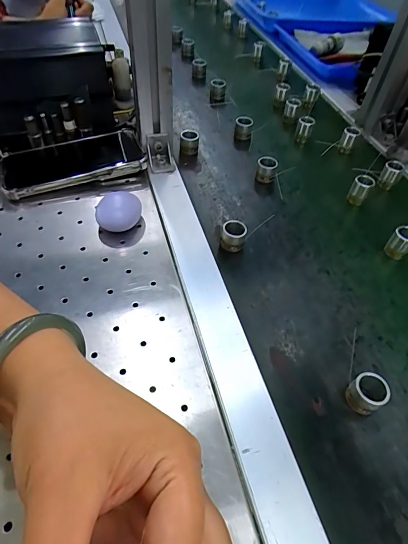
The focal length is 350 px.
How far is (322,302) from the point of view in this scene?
341 mm

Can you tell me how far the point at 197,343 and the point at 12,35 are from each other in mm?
435

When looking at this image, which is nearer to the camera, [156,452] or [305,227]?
[156,452]

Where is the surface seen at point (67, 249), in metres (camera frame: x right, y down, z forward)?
(-0.138, -0.023, 0.360)

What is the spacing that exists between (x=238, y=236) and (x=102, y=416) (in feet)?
0.79

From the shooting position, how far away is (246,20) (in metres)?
0.70

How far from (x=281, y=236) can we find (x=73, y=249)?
0.22 meters

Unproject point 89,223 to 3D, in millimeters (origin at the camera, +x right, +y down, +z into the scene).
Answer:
(-123, -52, 380)

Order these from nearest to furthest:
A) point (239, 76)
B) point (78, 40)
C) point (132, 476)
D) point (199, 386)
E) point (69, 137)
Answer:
point (132, 476) → point (199, 386) → point (78, 40) → point (69, 137) → point (239, 76)

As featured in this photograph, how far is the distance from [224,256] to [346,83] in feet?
1.51

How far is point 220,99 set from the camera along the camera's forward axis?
1.850 ft

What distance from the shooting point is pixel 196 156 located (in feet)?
1.55

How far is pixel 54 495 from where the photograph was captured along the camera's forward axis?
0.427 ft

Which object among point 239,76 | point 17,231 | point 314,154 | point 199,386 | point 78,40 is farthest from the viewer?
point 239,76

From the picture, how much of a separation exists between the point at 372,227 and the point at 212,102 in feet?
1.04

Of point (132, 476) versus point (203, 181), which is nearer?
point (132, 476)

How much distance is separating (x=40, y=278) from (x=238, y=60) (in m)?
0.57

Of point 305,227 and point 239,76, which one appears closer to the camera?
point 305,227

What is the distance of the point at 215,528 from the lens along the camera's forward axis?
5.93 inches

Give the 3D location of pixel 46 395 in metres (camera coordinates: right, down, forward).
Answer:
(-0.071, 0.056, 0.160)

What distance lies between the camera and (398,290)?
36.0 cm

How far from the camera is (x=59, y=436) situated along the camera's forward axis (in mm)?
144

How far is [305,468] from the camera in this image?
9.81 inches
